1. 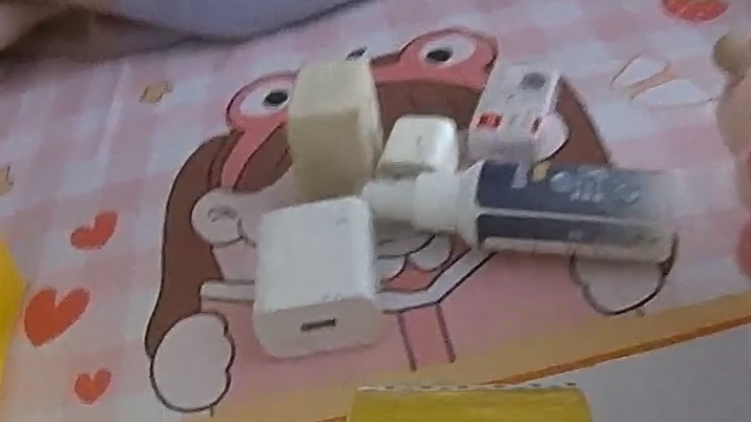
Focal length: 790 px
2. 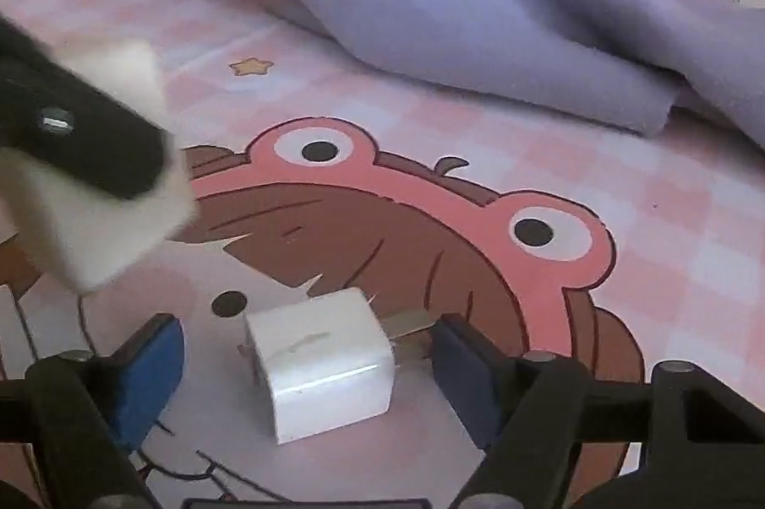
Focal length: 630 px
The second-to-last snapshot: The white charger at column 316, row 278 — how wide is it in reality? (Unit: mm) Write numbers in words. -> Forty-four millimetres.
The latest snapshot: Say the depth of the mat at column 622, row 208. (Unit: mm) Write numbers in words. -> Two hundred nine millimetres.
